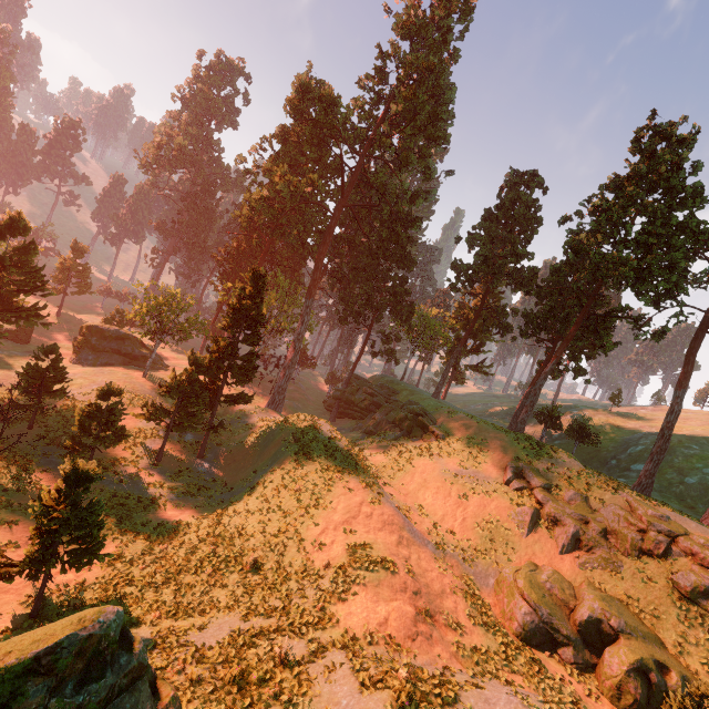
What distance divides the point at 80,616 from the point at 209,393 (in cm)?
2216

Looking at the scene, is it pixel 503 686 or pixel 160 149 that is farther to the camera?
pixel 160 149

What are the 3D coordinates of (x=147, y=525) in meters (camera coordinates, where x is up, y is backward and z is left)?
(-9.60, -19.89, 11.59)

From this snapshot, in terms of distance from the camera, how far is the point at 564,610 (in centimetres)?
1833

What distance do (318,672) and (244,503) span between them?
12.0 m

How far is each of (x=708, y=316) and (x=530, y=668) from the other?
3039 cm

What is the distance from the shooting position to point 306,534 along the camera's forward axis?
1903cm

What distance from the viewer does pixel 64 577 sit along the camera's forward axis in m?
15.3

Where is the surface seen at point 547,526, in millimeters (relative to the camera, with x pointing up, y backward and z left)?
(-11290, -23234, -12670)

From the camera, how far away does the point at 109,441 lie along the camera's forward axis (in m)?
21.5

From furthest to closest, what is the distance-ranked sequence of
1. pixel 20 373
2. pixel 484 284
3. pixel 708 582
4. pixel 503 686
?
1. pixel 484 284
2. pixel 20 373
3. pixel 708 582
4. pixel 503 686

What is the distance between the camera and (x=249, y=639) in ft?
41.9

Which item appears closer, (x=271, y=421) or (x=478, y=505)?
(x=478, y=505)

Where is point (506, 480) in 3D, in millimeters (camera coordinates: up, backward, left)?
(-9239, -26047, -11192)

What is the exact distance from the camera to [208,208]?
67875mm

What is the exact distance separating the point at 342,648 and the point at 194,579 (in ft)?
24.8

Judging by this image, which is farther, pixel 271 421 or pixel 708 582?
pixel 271 421

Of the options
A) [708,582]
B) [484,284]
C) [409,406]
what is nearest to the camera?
[708,582]

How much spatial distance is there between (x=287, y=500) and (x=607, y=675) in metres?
17.2

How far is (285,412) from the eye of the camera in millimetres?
46094

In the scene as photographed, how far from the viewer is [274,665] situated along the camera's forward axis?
11.7 meters

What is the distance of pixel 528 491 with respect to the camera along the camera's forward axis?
25359 millimetres

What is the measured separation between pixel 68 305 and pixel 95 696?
73.7 m
